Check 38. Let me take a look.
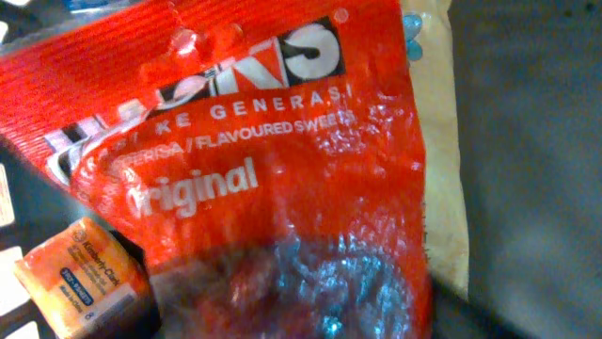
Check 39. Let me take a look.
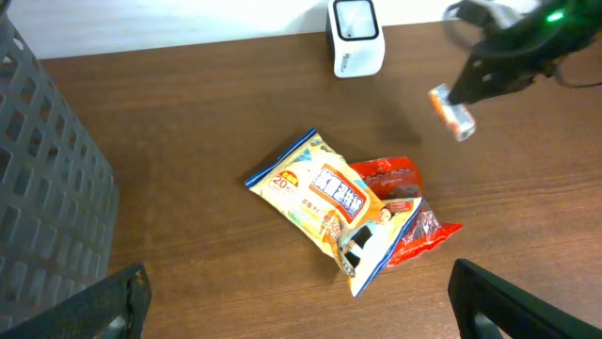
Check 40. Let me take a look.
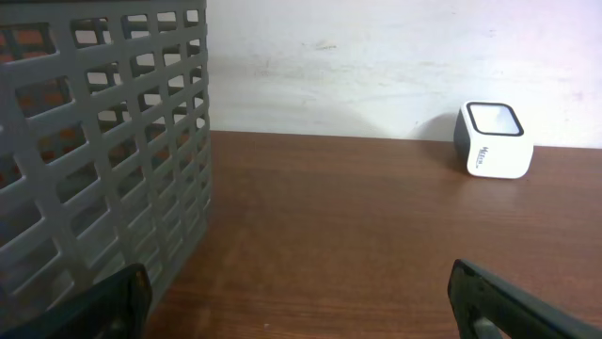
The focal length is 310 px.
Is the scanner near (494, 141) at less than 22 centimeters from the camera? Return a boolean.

false

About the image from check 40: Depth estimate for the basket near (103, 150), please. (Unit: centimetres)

17.1 centimeters

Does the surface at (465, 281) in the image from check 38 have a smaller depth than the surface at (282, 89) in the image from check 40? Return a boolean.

true

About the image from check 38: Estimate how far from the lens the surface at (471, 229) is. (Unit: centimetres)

13.2 centimeters

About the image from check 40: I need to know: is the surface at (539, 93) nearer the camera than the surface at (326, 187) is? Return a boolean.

false

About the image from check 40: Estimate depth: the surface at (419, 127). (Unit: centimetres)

60.3 centimeters

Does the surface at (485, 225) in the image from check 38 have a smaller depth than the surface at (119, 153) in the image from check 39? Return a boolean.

true

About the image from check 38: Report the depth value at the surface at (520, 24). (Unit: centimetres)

11.8 centimeters

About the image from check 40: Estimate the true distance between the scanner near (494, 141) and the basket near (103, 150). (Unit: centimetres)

49.8 centimeters

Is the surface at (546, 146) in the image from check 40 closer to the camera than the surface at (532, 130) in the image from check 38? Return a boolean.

false

